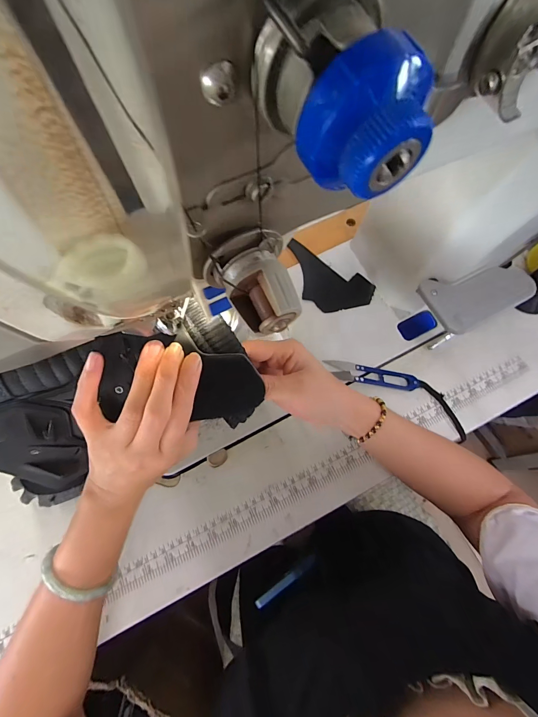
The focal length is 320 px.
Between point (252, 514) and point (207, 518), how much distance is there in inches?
2.07

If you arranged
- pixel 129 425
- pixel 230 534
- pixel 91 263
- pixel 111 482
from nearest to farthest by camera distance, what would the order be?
pixel 91 263, pixel 129 425, pixel 111 482, pixel 230 534

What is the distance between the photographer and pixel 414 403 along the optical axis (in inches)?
16.03

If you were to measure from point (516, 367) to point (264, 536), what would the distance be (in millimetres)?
385

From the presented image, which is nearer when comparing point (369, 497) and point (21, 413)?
point (21, 413)

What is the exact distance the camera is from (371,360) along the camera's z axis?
42.6 centimetres

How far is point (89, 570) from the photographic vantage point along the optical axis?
10.32 inches

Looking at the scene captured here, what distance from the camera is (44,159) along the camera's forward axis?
0.06 meters

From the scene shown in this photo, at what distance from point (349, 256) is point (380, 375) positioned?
179 mm

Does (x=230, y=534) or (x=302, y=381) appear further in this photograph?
(x=230, y=534)

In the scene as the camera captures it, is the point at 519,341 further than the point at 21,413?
Yes

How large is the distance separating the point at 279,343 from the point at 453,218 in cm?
18.8

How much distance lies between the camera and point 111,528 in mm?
269

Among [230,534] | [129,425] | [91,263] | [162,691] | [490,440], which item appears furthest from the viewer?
[490,440]

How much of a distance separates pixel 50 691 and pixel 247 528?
7.75 inches

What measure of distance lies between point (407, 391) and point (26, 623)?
43.6cm

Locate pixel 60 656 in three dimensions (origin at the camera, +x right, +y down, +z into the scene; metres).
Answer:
(-0.170, 0.242, 0.261)

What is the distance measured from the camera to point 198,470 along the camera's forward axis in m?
0.39

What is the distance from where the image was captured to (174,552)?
358mm

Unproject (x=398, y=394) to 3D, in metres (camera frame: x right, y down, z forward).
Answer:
(0.167, 0.046, 0.413)

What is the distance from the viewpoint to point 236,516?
368 mm

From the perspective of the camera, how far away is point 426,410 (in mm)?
404

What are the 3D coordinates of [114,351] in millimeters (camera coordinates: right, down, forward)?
(-110, -5, 229)
